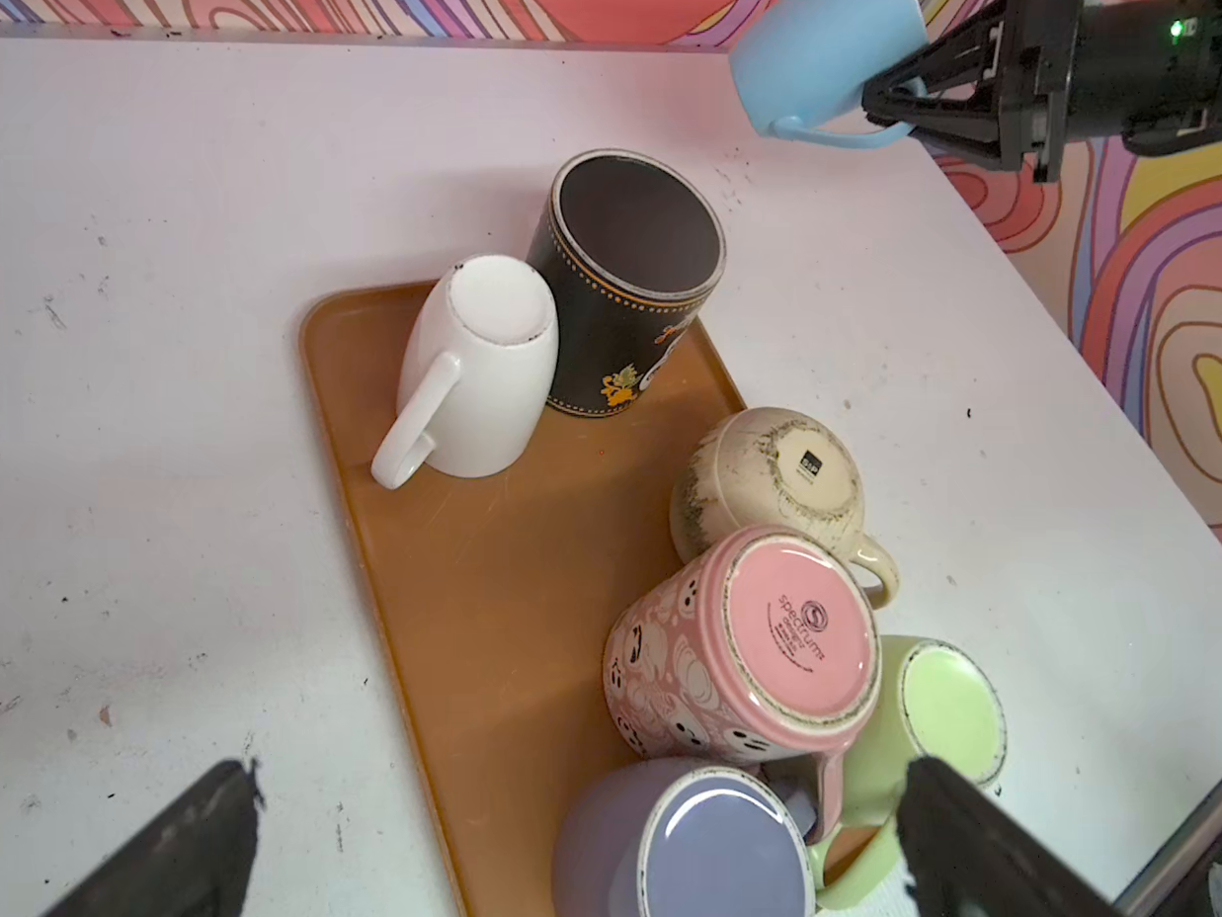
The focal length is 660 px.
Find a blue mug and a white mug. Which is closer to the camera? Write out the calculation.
Blue mug: pixel (845, 26), depth ≈ 37.1 cm
White mug: pixel (483, 347), depth ≈ 30.1 cm
Depths: 30.1 < 37.1
Answer: white mug
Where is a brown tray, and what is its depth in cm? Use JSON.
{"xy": [509, 565], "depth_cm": 36.3}
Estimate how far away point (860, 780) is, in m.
0.293
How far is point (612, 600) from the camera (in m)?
0.374
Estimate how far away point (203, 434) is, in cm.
34.7
